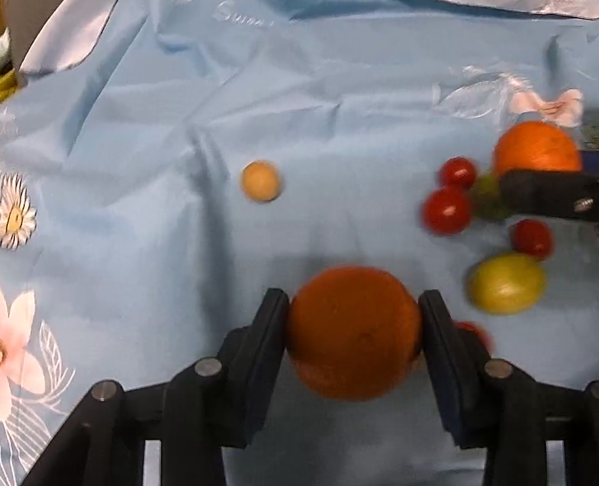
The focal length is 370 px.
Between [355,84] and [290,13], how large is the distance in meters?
0.233

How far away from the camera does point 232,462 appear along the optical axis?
14.2 cm

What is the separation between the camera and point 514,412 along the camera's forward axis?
0.191ft

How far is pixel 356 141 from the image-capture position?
264mm

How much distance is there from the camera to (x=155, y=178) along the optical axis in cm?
20.5

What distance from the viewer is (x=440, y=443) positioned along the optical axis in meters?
0.142

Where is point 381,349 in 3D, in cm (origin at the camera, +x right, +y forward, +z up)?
(2.2, 9.5, -2.9)

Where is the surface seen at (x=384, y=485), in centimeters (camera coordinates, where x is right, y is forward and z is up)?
(3.2, 13.3, -11.0)

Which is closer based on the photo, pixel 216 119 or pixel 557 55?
pixel 216 119

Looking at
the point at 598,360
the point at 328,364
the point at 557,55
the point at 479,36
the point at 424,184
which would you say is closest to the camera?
the point at 328,364

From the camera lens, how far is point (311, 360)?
10.1 cm

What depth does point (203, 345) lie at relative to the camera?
15.2 cm

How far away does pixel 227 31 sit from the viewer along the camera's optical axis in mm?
397

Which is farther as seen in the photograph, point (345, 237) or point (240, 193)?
point (240, 193)

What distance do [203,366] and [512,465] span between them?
6.9cm

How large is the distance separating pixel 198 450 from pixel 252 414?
0.80 inches

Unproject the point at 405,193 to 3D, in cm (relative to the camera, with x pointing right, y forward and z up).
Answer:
(7.2, 23.8, 3.4)

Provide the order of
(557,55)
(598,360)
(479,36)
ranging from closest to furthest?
(598,360)
(557,55)
(479,36)

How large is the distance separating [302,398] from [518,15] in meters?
0.644

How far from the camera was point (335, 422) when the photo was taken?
0.154 meters

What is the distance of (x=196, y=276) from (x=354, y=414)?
9.9cm

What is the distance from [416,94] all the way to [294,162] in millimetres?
114

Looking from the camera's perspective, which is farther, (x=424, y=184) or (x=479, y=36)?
(x=479, y=36)
